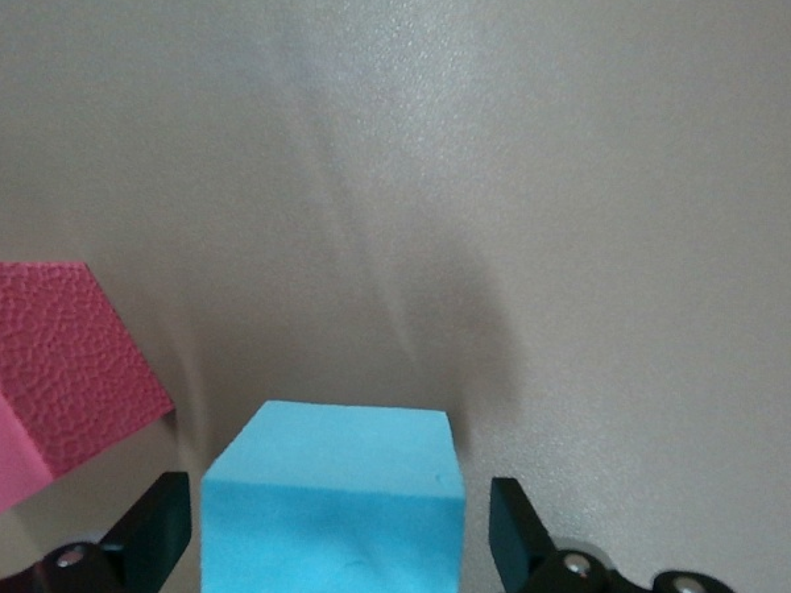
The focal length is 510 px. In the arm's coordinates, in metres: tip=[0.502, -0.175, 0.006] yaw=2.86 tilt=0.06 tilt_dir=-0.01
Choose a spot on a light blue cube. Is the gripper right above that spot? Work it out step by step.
Light blue cube: pixel (328, 484)
Spot straight below the gripper: (341, 503)
Gap right in the picture ~ 0.003 m
Gap up in the picture ~ 0.027 m
Picture right, in the arm's axes = (cos(yaw), sin(yaw)) = (cos(2.86), sin(2.86)) = (-0.961, 0.278)
Picture up, in the arm's axes = (-sin(yaw), cos(yaw)) = (-0.278, -0.961)
Move = gap right * picture right + gap up * picture up = 0.003 * (-0.961, 0.278) + 0.027 * (-0.278, -0.961) = (-0.010, -0.025) m
New position = tip + move = (0.502, -0.175) + (-0.010, -0.025) = (0.492, -0.200) m
Distance to move = sqrt((-0.010)**2 + (-0.025)**2) = 0.027 m
Lined up (within 0.02 m)? 0.027 >= 0.02, so no
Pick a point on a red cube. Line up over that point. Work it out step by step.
Red cube: pixel (38, 372)
Spot straight below the gripper: (341, 503)
Gap right in the picture ~ -0.072 m
Gap up in the picture ~ 0.051 m
Picture right, in the arm's axes = (cos(yaw), sin(yaw)) = (cos(2.86), sin(2.86)) = (-0.961, 0.278)
Picture up, in the arm's axes = (-sin(yaw), cos(yaw)) = (-0.278, -0.961)
Move = gap right * picture right + gap up * picture up = -0.072 * (-0.961, 0.278) + 0.051 * (-0.278, -0.961) = (0.055, -0.069) m
New position = tip + move = (0.502, -0.175) + (0.055, -0.069) = (0.557, -0.244) m
Distance to move = sqrt(0.055**2 + (-0.069)**2) = 0.088 m
Lined up before the move (within 0.02 m)? 0.088 >= 0.02, so no
